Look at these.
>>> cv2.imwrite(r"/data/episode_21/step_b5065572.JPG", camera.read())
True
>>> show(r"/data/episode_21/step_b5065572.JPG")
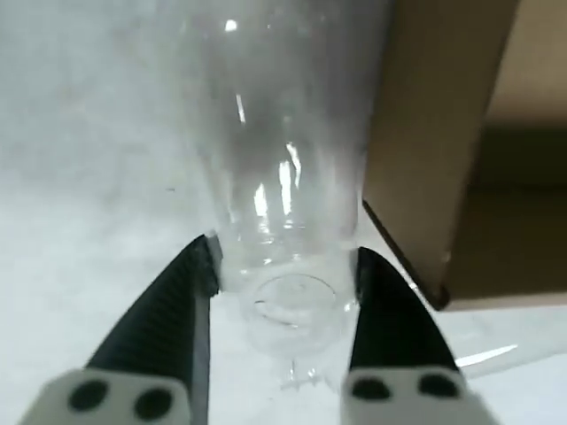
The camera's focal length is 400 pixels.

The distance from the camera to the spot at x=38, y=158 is 11.8 cm.
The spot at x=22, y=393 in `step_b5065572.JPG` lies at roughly 15.4 cm from the camera.
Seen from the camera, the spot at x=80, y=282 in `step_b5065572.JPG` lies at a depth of 13.7 cm.
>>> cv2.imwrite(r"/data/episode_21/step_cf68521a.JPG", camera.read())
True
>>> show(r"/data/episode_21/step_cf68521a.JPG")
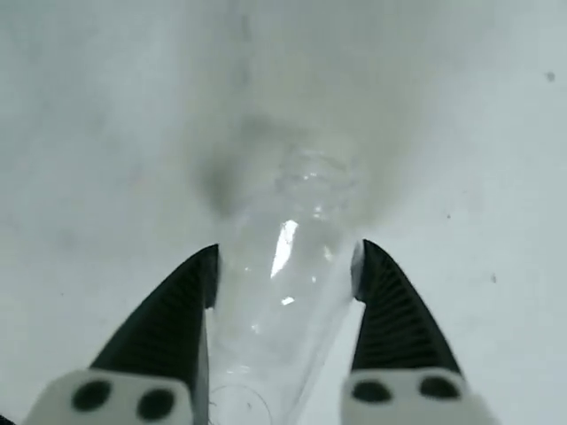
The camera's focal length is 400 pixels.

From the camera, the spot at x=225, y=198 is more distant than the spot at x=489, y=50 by 2.8 cm.
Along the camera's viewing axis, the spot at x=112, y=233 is 15.6 cm out.
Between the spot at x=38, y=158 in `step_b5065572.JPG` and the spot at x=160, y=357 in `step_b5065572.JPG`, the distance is 7.4 cm.
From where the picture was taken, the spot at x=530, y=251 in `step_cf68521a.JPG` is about 14.0 cm away.
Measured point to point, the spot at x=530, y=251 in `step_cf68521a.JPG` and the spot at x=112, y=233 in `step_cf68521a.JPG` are 15.4 cm apart.
